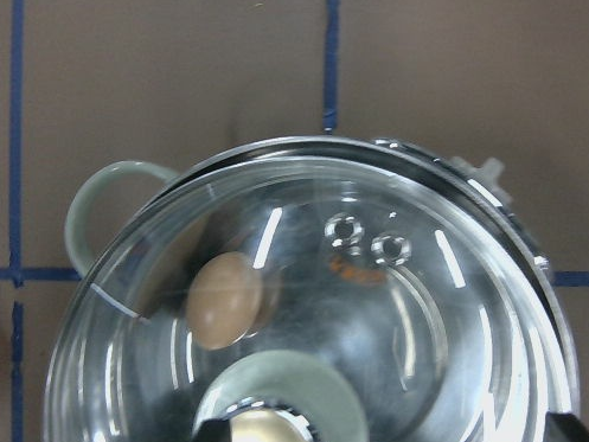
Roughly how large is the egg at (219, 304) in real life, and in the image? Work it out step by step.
Physical size ≈ 5.0 cm
Opposite edges: (192, 332), (254, 270)
Apparent size = √((254 − 192)² + (332 − 270)²) = 88 px
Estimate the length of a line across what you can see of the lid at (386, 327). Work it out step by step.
Physical size ≈ 23.3 cm
Opposite edges: (63, 327), (565, 327)
Apparent size = 565 − 63 = 502 px
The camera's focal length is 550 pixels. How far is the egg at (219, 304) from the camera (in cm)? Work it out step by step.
Distance from the camera = focal length × physical size ÷ apparent size = 550 × 5.0 ÷ 88 = 31.2 cm
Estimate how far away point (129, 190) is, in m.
0.40
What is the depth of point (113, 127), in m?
0.40
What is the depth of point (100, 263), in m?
0.26
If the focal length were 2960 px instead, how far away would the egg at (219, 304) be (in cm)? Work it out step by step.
Distance from the camera = focal length × physical size ÷ apparent size = 2960 × 5.0 ÷ 88 = 168.2 cm
